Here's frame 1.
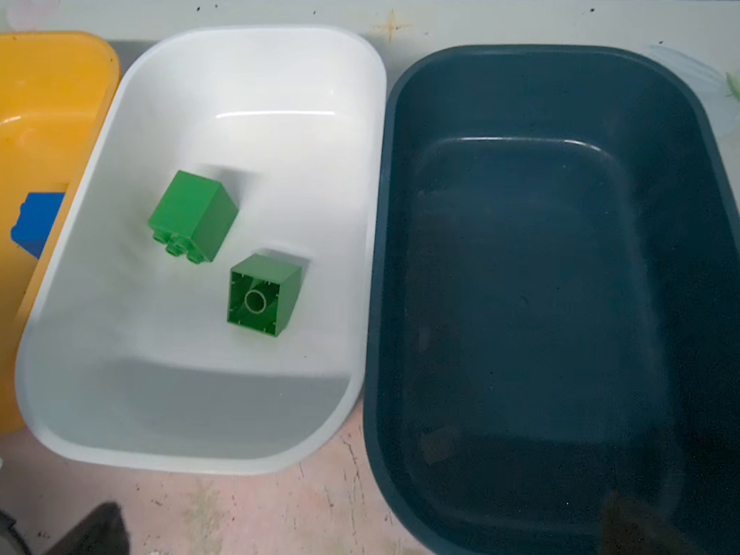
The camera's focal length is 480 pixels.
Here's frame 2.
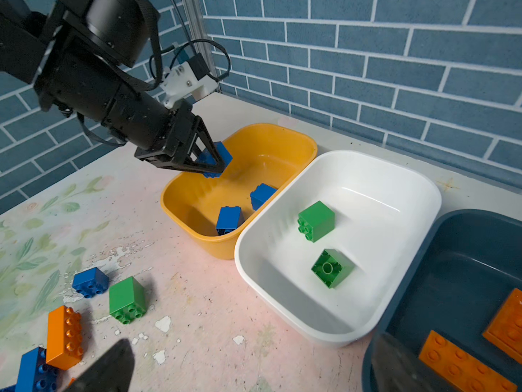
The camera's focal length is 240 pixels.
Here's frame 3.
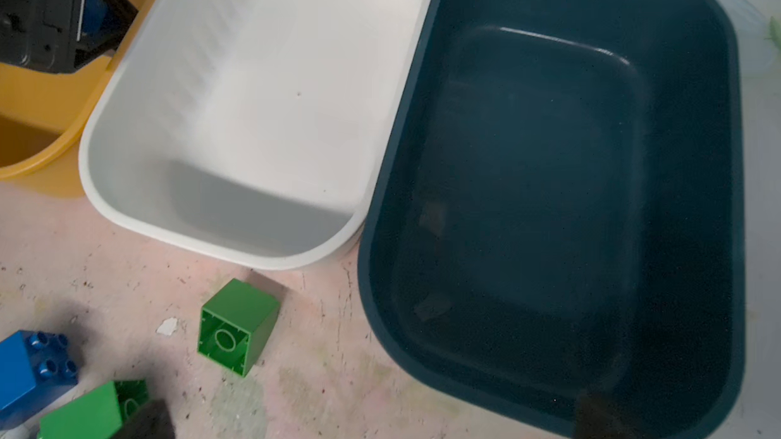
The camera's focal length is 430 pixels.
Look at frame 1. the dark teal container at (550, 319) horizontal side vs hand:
right
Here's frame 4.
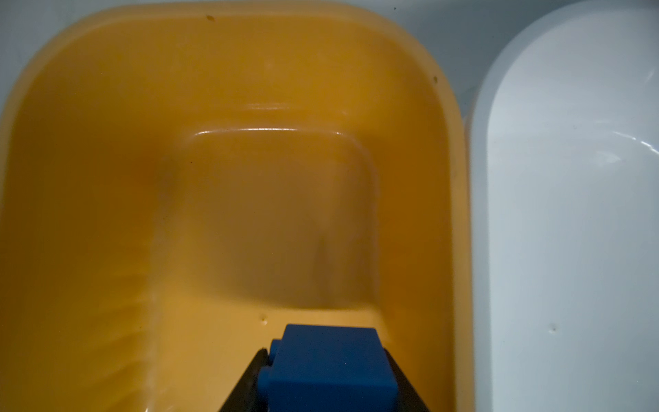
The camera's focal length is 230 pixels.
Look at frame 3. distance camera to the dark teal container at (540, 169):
11in
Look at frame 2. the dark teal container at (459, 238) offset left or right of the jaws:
right by 10in
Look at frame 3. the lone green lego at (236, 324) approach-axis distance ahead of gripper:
4in
